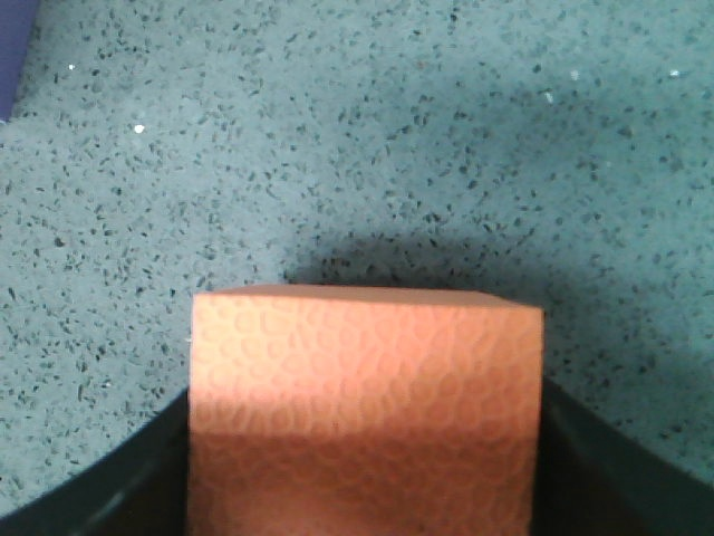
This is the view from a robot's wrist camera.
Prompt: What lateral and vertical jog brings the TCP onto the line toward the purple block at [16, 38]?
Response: Left 0.108m and up 0.073m

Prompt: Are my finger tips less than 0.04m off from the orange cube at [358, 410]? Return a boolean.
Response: True

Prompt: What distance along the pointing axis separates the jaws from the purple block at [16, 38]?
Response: 0.086m

